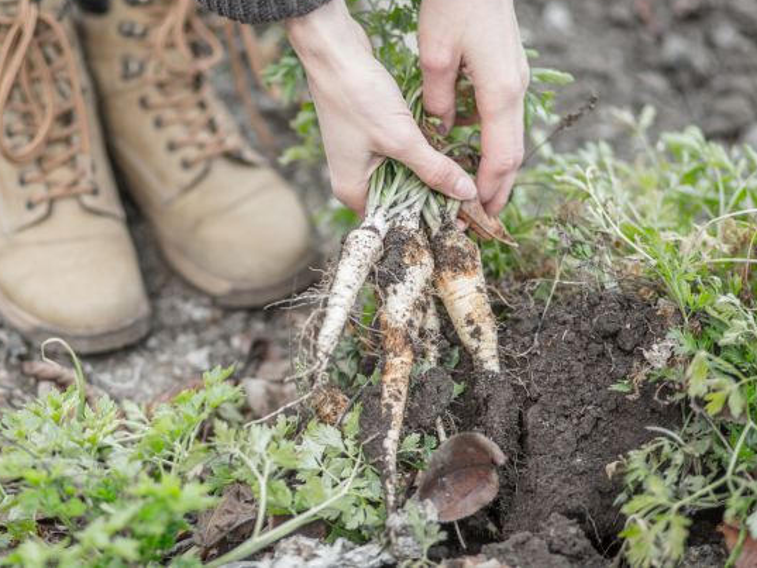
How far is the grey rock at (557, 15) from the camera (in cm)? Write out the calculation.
Edges: (559, 1), (559, 32)
Real size ≈ 13.5 cm
Apparent size = 32 - 1 = 31 px
Focal length ≈ 870 px
Depth = focal length × real size / apparent size = 870 × 13.5 / 31 = 378.9 cm
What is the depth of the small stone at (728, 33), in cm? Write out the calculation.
Edges: (709, 36), (741, 36)
Real size ≈ 13.2 cm
Apparent size = 741 - 709 = 32 px
Depth = focal length × real size / apparent size = 870 × 13.2 / 32 = 358.9 cm
